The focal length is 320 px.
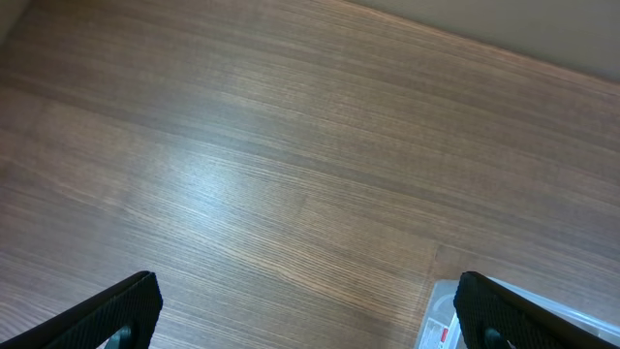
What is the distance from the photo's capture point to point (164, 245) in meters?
0.370

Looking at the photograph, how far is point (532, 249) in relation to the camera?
36.1 centimetres

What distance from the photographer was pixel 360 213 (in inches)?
14.75

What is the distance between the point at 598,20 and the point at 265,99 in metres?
0.399

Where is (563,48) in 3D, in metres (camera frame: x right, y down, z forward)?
(0.329, -0.164, 0.404)

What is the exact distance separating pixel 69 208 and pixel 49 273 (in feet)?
0.252

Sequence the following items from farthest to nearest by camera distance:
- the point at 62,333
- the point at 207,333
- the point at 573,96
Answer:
the point at 573,96, the point at 207,333, the point at 62,333

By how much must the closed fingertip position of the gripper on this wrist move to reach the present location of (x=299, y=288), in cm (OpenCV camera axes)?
(-1.1, 9.4, 26.0)

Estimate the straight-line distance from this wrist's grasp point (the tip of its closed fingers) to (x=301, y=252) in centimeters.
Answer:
27.6

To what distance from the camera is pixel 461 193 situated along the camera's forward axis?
378mm

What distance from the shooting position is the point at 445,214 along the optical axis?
14.67 inches

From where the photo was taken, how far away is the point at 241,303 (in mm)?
353

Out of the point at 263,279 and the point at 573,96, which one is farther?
the point at 573,96

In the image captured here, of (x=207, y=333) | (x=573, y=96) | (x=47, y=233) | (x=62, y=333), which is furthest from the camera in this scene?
(x=573, y=96)

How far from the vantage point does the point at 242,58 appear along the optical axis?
0.427 metres

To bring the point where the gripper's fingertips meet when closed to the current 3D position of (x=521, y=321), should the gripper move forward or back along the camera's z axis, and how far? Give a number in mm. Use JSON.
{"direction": "back", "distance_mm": 28}

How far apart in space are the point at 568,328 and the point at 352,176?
0.326 m

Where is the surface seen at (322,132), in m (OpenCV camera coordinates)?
(0.015, -0.055, 0.400)

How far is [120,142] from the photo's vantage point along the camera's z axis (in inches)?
15.82

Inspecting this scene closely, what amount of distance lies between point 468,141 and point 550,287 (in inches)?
7.45

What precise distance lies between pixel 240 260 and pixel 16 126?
34.9 centimetres

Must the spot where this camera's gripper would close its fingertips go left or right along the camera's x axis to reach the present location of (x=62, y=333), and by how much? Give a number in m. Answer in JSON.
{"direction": "left", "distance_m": 0.047}

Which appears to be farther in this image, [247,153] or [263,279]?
[247,153]

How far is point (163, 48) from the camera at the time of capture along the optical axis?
1.420ft

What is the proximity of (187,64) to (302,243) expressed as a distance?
11.26 inches

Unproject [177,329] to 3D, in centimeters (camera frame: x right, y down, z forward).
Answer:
(-14.7, 17.1, 34.8)
